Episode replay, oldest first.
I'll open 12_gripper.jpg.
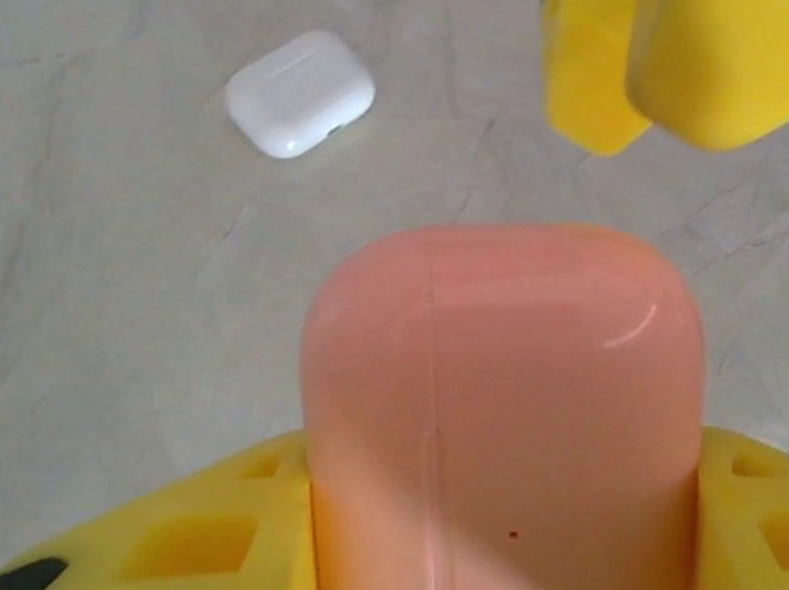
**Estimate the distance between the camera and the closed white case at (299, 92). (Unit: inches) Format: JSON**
{"estimate_in": 11.9}

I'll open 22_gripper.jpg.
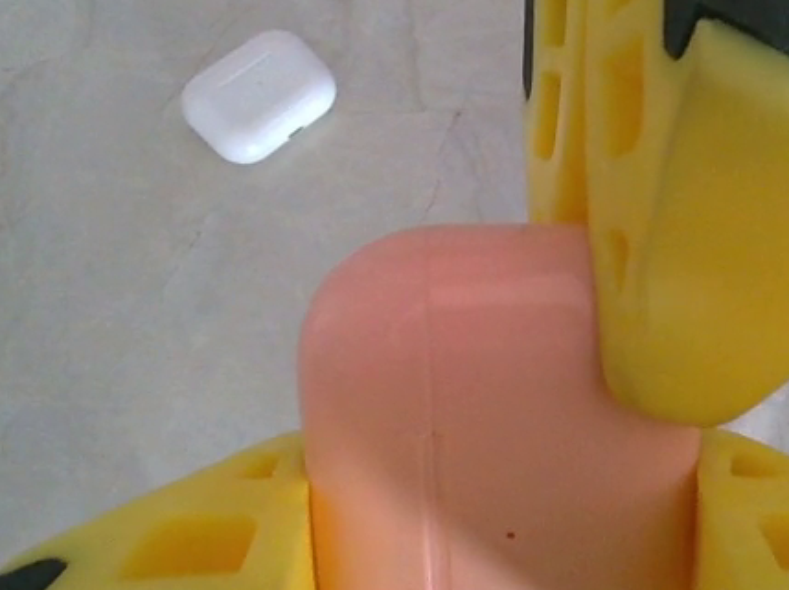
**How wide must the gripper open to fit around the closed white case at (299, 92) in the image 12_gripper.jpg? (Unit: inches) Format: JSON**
{"estimate_in": 2.3}

